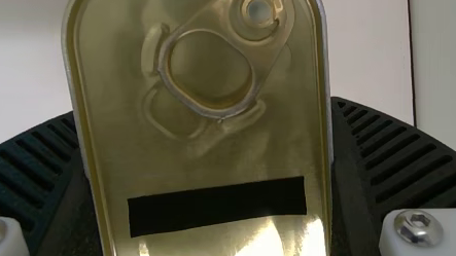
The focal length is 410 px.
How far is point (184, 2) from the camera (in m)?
0.081
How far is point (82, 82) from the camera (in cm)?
8.1
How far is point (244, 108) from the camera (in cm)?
8.5
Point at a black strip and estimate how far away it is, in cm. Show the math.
Position in the image: (186, 210)
Opposite edges: (129, 218), (303, 194)
Span in pixels = √((303 - 129)² + (218 - 194)²) = 176 px
Real span ≈ 3.8 cm
Depth = focal length · real span / span in pixels = 410 · 3.8 / 176 = 8.9 cm
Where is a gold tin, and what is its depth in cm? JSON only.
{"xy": [196, 56], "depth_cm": 8.3}
